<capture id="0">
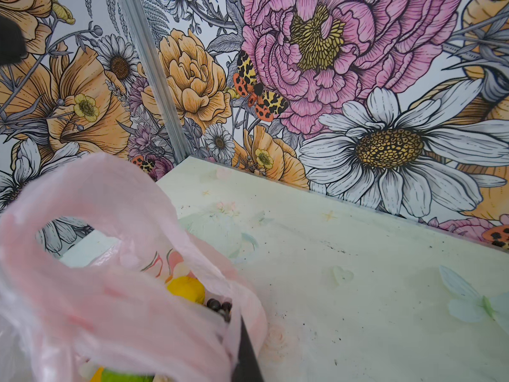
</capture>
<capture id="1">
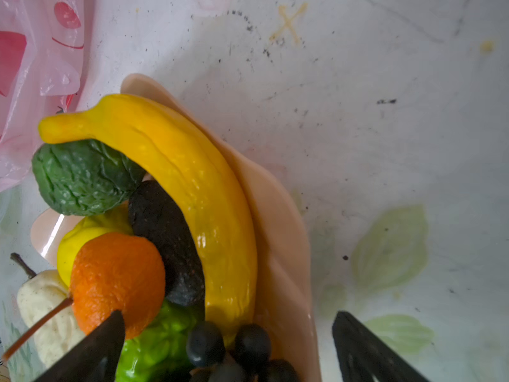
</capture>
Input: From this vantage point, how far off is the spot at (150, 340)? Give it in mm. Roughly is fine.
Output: 118 mm
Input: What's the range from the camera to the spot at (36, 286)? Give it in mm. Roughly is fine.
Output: 128 mm
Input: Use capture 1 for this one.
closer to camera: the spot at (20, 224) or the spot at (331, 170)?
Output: the spot at (331, 170)
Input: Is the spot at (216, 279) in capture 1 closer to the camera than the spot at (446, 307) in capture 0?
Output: yep
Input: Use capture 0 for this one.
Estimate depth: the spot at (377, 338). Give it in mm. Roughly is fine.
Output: 324 mm
